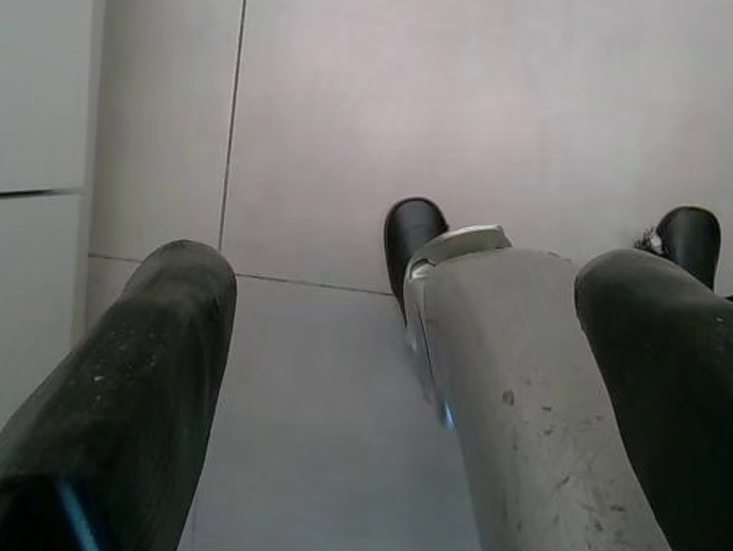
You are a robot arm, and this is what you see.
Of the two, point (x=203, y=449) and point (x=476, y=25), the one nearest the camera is point (x=203, y=449).
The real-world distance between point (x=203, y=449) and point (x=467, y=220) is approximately 56.0 cm.
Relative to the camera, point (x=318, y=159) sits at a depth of 61.3 cm.
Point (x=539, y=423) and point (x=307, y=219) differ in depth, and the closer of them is point (x=539, y=423).
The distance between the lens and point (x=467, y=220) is 62.1 cm.
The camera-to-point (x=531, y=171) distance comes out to 61.1 cm.
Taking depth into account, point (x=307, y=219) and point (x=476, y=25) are 26.4 cm apart.
